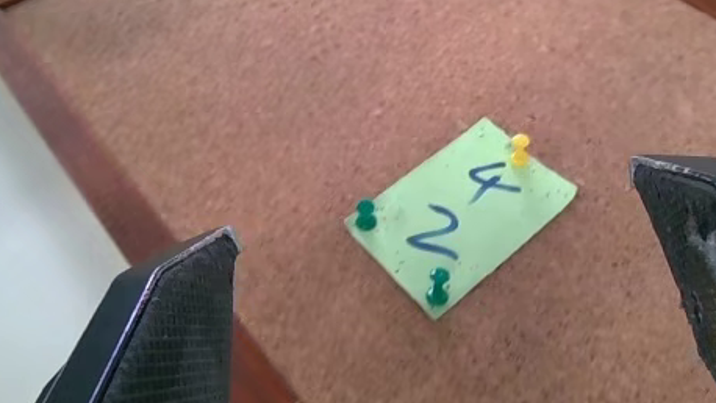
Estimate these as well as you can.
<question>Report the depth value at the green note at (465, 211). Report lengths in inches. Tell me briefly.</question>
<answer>The green note at (465, 211) is at a depth of 10 in.</answer>
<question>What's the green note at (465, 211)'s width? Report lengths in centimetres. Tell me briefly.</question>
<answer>From the image, the width of the green note at (465, 211) is estimated at 5 cm.</answer>
